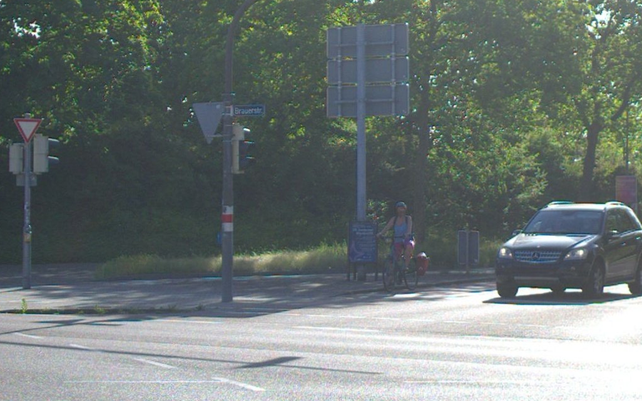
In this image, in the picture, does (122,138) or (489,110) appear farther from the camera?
(489,110)

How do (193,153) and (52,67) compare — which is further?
(193,153)

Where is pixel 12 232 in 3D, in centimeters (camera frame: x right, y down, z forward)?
(-830, 86, 5789)

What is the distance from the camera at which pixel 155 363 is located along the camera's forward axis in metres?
20.0

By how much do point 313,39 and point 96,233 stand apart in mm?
8079

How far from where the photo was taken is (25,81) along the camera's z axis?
55.1 m

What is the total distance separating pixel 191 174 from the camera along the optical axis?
210ft

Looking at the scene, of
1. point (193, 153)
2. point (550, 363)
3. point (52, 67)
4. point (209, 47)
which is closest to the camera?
point (550, 363)

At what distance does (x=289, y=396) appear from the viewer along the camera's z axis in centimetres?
1636

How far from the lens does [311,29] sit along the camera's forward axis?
198ft

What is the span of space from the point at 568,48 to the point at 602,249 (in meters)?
21.7

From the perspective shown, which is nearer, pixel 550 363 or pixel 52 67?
pixel 550 363

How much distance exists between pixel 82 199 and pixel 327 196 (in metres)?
11.5

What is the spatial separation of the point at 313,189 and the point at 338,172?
2713 millimetres

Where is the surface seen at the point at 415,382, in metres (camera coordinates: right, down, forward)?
(0.80, 1.52, 18.00)

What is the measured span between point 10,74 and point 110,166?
961 centimetres

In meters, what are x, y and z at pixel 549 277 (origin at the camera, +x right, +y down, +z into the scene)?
(4.18, 1.41, 39.26)

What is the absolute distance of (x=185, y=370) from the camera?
63.1ft

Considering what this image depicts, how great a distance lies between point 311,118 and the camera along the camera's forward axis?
73126 millimetres

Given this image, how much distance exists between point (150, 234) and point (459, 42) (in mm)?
10095

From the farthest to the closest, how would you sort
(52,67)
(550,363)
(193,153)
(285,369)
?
1. (193,153)
2. (52,67)
3. (550,363)
4. (285,369)

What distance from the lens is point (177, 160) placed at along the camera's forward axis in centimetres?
6360

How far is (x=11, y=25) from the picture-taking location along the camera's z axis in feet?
182
